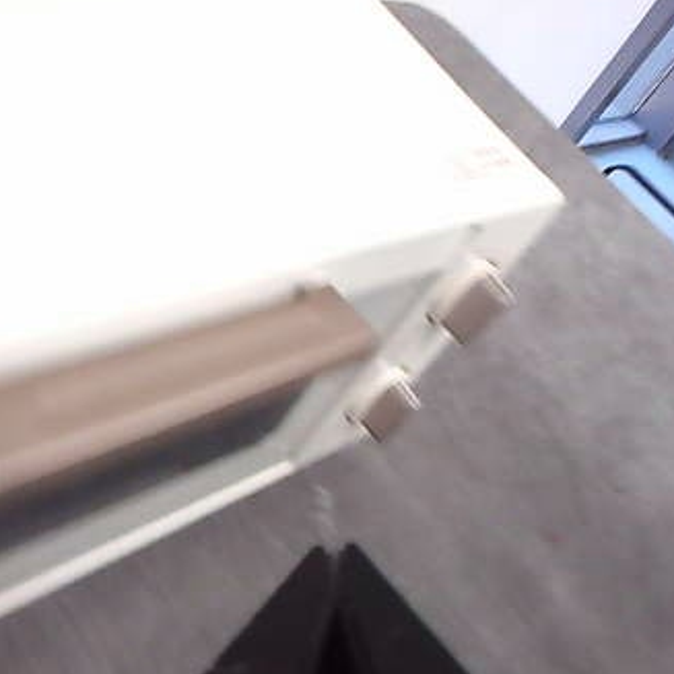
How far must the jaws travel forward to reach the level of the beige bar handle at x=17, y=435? ~3 inches
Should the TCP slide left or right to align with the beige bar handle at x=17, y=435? left
